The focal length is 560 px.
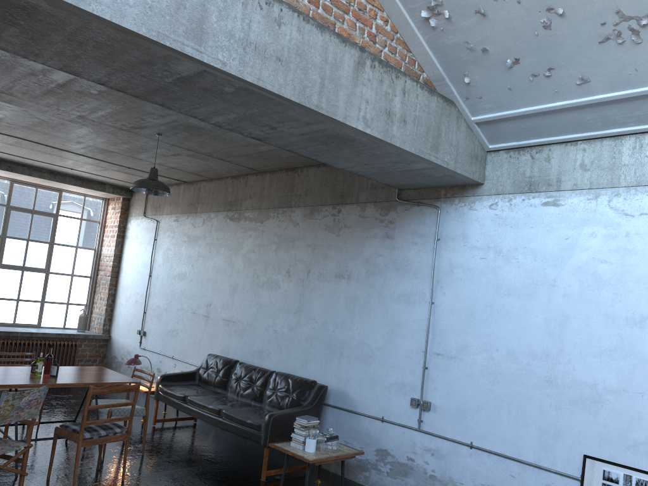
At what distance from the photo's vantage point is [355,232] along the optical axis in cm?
708

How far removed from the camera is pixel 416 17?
4.83 m

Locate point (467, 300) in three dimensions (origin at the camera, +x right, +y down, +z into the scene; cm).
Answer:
(149, 59, 580)

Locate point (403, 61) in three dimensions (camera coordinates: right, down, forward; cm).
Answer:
(72, -164, 508)

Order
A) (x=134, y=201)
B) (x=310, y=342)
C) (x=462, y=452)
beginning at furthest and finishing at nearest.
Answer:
(x=134, y=201)
(x=310, y=342)
(x=462, y=452)

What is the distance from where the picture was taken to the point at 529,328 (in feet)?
17.4

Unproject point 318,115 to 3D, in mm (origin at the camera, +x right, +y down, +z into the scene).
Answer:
(-41, -973, 4282)

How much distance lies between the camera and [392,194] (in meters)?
6.74

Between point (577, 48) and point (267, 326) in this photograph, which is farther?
point (267, 326)

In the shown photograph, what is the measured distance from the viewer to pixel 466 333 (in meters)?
5.76

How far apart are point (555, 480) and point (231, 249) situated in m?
5.69

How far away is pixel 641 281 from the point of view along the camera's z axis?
184 inches

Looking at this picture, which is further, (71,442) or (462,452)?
(71,442)

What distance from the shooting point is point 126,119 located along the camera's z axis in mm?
6662

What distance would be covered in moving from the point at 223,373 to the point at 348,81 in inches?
196

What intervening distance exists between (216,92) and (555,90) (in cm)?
292

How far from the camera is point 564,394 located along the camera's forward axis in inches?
196

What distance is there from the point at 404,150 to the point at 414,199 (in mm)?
1613

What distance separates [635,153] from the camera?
486 cm

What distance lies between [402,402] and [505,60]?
3.67m

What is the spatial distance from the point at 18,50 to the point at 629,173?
4842mm

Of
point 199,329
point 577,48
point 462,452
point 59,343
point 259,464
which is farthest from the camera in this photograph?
point 59,343

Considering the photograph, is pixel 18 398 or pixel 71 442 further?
pixel 71 442
